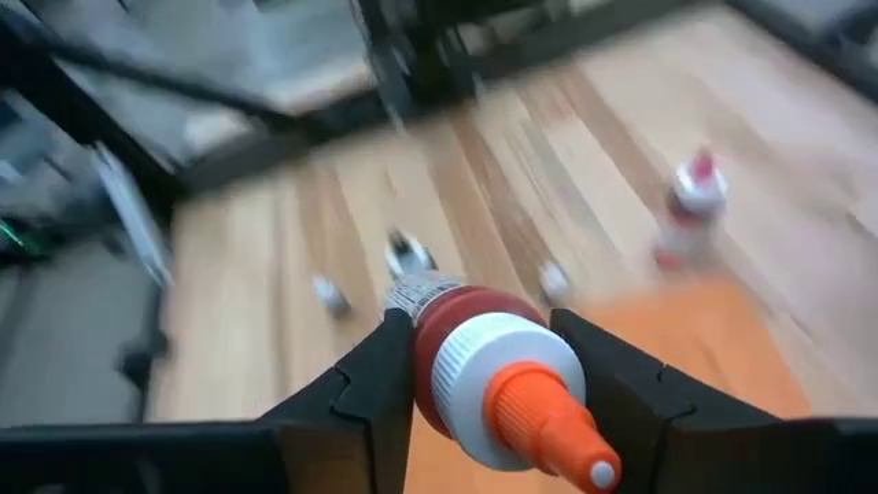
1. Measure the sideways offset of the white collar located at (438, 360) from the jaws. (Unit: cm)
left by 1.1
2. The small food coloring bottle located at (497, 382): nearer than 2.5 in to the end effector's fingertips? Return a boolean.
true
